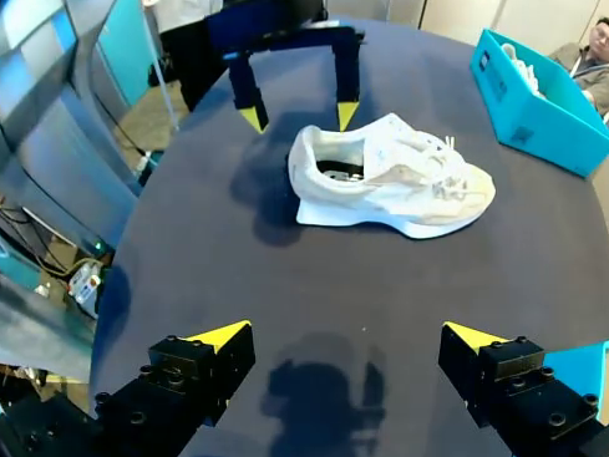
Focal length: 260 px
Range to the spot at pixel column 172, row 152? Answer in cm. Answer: about 44.1 cm
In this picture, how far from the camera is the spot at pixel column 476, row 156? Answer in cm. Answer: about 38.8 cm
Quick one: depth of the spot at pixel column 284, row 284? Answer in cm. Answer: about 31.7 cm
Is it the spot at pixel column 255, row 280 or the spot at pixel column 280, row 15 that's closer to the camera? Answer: the spot at pixel column 280, row 15
